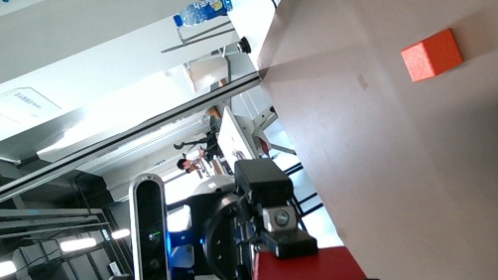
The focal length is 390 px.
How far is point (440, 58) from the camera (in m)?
0.493
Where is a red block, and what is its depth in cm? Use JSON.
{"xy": [434, 56], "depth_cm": 49.1}
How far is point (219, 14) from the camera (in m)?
1.373
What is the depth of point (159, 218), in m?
0.320
